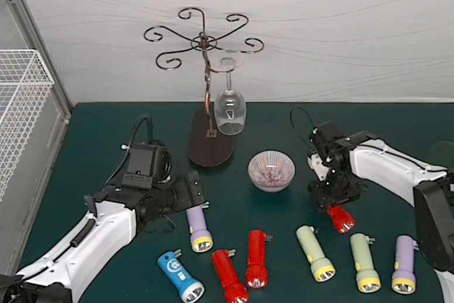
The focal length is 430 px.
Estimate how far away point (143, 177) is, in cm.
69.5
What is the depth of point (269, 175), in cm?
106.9
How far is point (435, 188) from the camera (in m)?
0.587
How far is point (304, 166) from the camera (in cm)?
102.4
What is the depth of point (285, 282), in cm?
89.7
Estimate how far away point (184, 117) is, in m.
1.178
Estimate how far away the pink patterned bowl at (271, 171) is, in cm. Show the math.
Actual span ≈ 12.1 cm
Edges: (246, 171), (296, 171)
Span in pixels = 296 - 246 = 50 px
Distance = focal length · actual span / span in pixels = 430 · 12.1 / 50 = 104.1 cm
